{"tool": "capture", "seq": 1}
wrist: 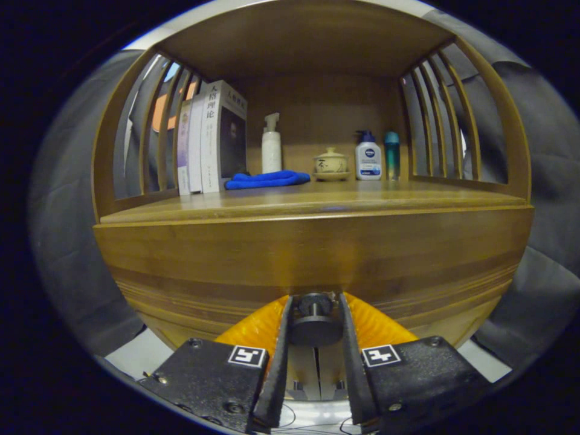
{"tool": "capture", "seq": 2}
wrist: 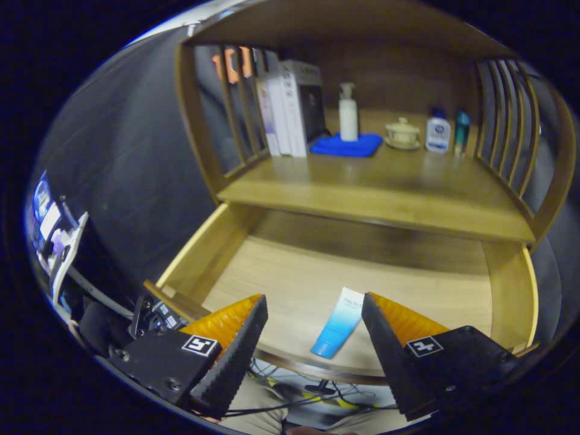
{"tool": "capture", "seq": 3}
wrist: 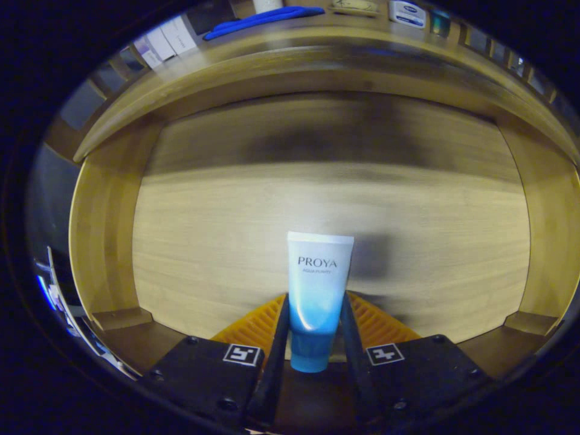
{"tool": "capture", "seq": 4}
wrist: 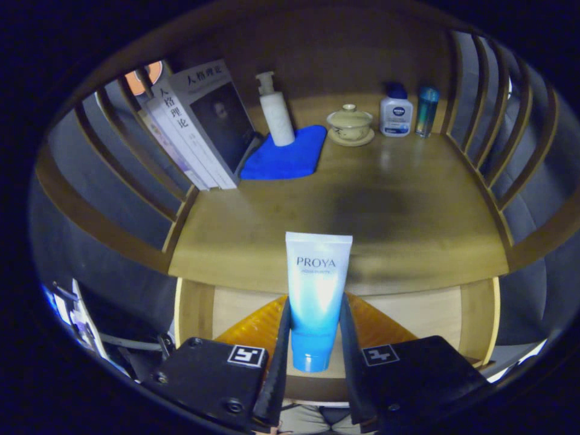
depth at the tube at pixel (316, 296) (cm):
12
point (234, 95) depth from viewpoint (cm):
29
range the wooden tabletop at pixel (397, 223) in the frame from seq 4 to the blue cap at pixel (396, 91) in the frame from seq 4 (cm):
26
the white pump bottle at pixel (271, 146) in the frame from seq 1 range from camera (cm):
41
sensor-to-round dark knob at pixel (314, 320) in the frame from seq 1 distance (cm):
9
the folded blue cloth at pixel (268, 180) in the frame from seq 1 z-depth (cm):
34
